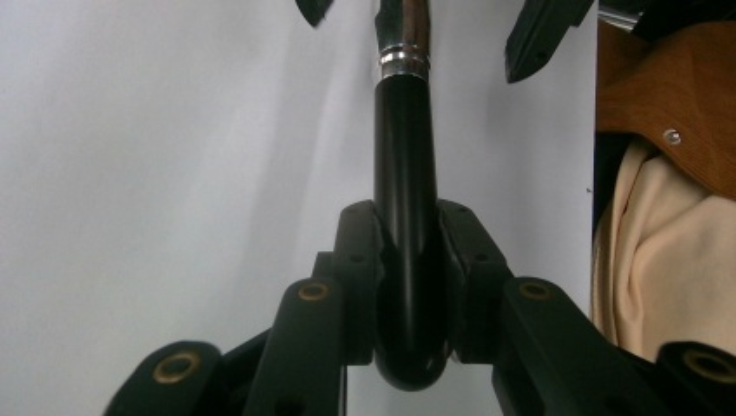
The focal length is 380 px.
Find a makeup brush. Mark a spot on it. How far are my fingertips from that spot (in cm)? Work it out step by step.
Where the fingertips would meet: at (400, 232), depth: about 11.4 cm
Makeup brush: at (405, 215), depth: about 9.4 cm
Forward = object depth - fingertip depth = 9.4 - 11.4 = -2.0 cm
Right of the fingertips: about 0.0 cm
Down from the fingertips: about -0.5 cm
Straight-line distance = sqrt(forward^2 + right^2 + down^2) = sqrt((-2.0)^2 + 0.0^2 + (-0.5)^2) = 2.1 cm
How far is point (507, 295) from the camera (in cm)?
6.9
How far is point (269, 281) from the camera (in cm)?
15.1
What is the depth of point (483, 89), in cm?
19.5
